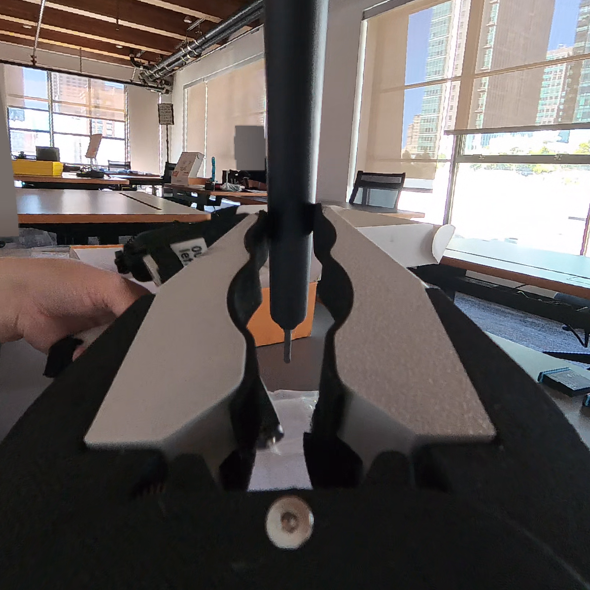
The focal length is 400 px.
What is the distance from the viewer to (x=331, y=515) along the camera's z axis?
0.06 meters

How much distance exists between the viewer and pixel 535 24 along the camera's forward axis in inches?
118.63

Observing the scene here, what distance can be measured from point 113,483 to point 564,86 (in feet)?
13.14

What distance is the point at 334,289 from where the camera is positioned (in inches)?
4.06

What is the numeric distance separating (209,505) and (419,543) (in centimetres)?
2.7

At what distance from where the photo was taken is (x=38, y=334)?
0.983 feet

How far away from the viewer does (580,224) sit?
3.08 meters

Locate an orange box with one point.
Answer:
[263,326]

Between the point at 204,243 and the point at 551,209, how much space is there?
12.123ft

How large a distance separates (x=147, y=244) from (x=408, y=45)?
182.24 inches

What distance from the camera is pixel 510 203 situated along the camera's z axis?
3489 millimetres

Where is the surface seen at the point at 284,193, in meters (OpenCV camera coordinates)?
(-0.003, -0.034, 0.124)

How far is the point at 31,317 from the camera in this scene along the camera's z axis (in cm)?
29.5

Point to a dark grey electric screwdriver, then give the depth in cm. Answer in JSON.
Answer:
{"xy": [296, 59], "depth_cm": 9.5}

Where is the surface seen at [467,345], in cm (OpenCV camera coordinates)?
(3.5, 0.9, 8.2)

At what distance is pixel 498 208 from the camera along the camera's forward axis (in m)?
3.58
